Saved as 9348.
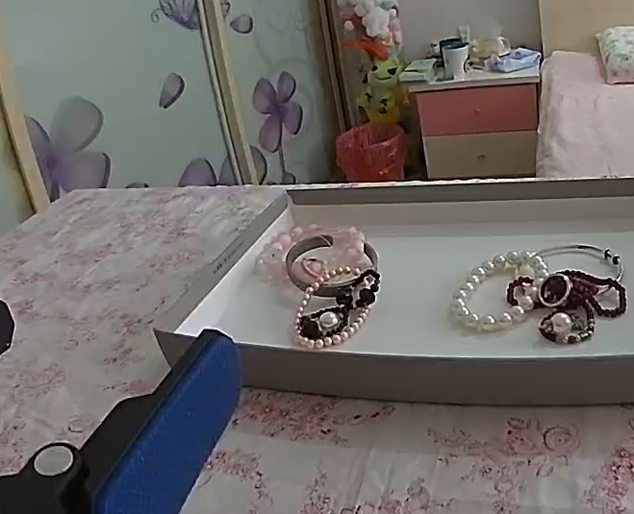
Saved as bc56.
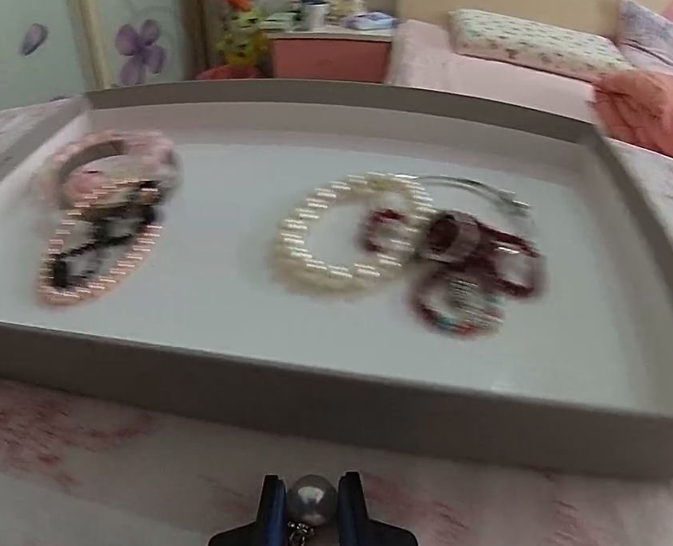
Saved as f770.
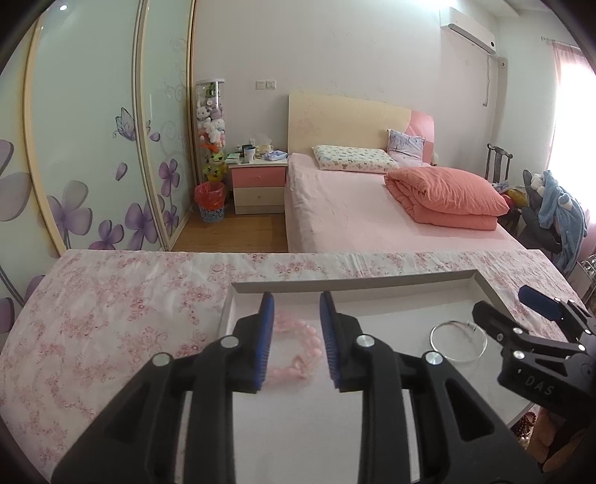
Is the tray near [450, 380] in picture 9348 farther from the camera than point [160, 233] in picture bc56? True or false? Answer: true
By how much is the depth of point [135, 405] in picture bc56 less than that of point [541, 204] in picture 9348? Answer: 11.4 inches
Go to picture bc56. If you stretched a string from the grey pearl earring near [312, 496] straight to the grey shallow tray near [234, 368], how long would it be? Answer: 1.4 inches
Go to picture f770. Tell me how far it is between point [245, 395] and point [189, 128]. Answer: 83.5 inches
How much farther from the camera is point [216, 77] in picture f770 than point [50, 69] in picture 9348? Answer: 15.0 inches
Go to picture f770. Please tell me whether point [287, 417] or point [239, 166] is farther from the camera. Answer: point [239, 166]
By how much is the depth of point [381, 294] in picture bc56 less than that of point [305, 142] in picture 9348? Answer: 81.1 inches
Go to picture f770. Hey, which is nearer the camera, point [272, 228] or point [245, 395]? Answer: point [245, 395]
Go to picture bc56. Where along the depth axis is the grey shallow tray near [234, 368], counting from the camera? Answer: 4.4 inches
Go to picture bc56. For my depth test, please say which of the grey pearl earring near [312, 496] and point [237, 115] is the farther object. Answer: point [237, 115]
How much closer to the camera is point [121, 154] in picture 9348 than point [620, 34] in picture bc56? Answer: 9.8 inches
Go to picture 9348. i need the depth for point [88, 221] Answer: 26.0 inches
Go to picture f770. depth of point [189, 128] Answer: 66.5 inches
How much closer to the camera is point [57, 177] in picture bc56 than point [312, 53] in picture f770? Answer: 49.6 inches
